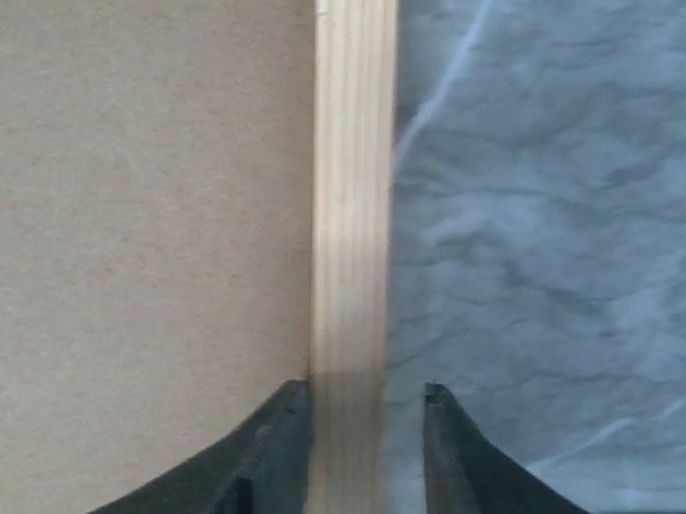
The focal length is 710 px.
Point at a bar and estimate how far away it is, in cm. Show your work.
Location: (356, 166)
Opposite edges: (312, 310), (385, 313)
Span in pixels = sqrt((385 - 312)**2 + (313 - 310)**2) = 73 px
Actual span ~ 1.5 cm
Depth = focal length * actual span / span in pixels = 710 * 1.5 / 73 = 14.6 cm
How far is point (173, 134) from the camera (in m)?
0.15
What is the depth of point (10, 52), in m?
0.13
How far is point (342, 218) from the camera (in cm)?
13.8
